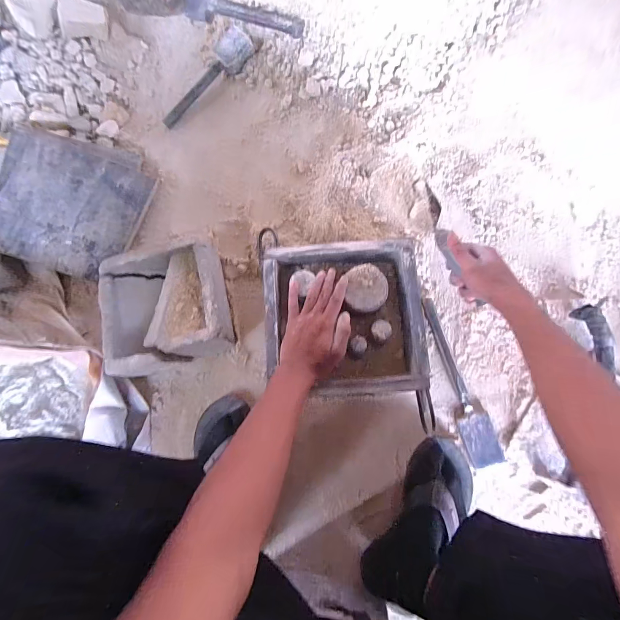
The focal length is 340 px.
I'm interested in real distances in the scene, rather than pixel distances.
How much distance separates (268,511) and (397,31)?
0.892 m

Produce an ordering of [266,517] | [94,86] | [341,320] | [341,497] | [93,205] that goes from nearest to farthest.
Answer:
[266,517]
[341,320]
[341,497]
[93,205]
[94,86]

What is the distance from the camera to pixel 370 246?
0.538 meters

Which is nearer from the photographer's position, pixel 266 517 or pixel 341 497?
pixel 266 517

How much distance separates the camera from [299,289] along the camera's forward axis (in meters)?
0.526

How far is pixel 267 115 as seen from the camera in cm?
73.7

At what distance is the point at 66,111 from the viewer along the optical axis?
72.8cm

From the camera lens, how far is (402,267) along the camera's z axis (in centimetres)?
52.9

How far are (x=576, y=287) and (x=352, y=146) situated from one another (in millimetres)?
511

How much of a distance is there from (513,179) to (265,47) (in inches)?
23.54

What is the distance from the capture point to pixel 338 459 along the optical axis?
596 mm

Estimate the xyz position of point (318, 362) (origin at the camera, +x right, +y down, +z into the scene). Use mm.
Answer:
(11, 72, 458)

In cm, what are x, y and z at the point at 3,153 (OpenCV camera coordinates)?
(-62.0, -31.7, 67.7)

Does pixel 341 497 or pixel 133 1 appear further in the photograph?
pixel 133 1

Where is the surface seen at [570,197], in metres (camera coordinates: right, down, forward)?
(0.524, -0.227, 0.674)

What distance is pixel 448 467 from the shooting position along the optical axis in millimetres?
546

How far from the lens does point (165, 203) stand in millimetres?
699

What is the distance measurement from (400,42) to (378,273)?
547 millimetres

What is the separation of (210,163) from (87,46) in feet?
1.321

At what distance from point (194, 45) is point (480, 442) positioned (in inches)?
41.12

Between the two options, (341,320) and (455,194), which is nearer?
(341,320)

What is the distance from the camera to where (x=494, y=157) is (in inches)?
27.29

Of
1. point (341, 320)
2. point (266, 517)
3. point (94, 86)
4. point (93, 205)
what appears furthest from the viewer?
point (94, 86)
